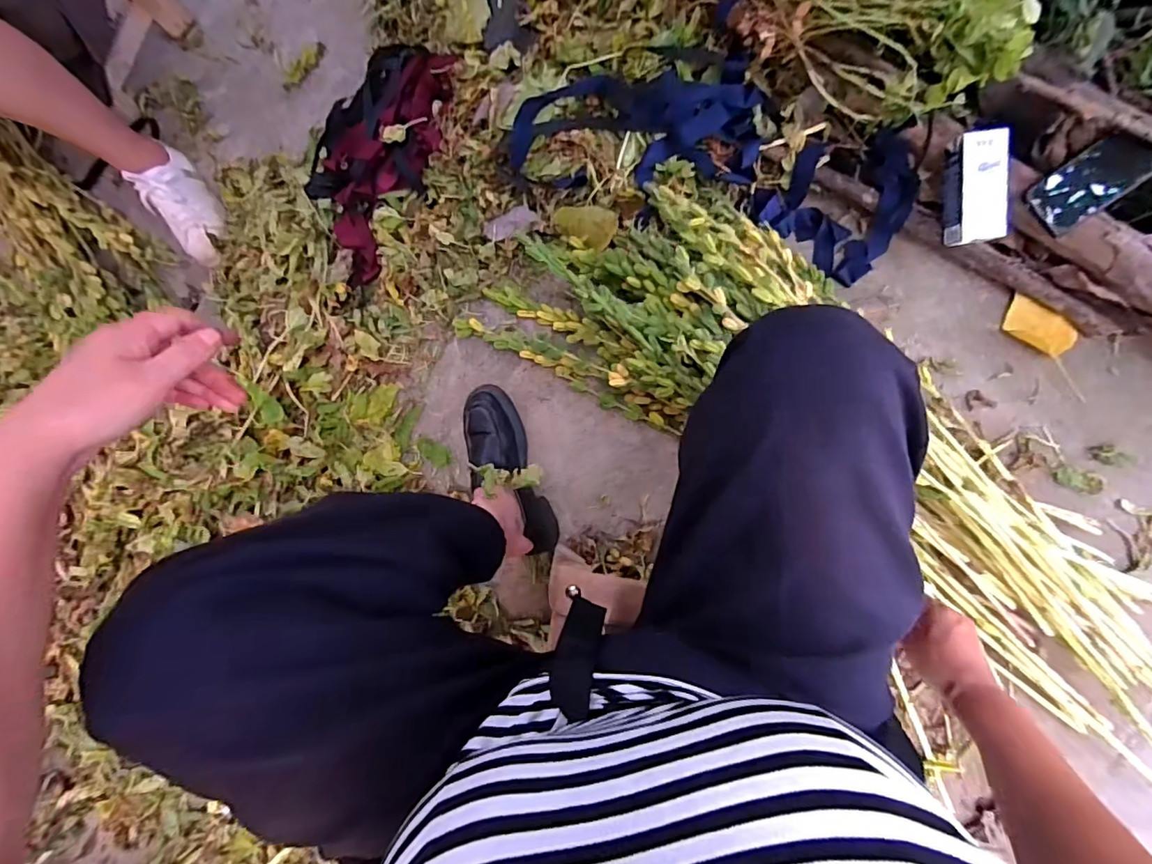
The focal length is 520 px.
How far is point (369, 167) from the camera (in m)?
0.737
